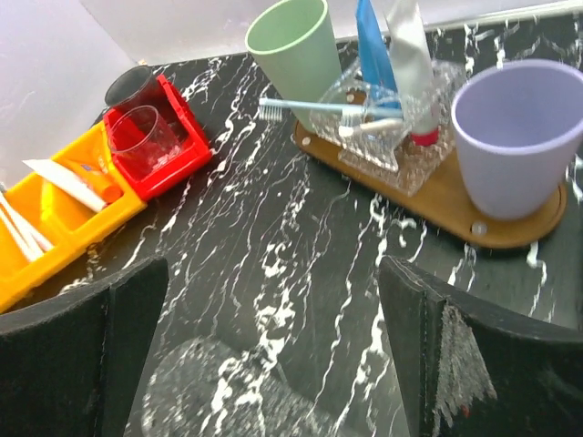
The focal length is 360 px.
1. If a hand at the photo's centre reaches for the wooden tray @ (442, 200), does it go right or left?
right
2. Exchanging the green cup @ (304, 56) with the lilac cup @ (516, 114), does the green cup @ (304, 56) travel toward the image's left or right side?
right
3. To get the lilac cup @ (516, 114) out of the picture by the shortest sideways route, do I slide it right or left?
right
